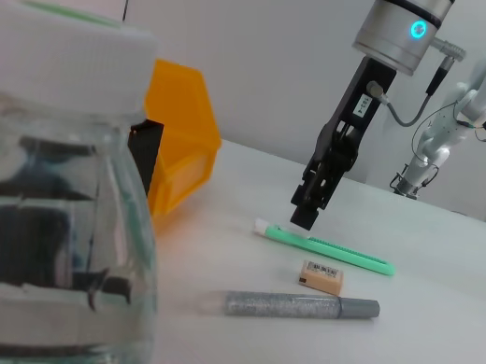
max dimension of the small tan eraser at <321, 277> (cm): 3
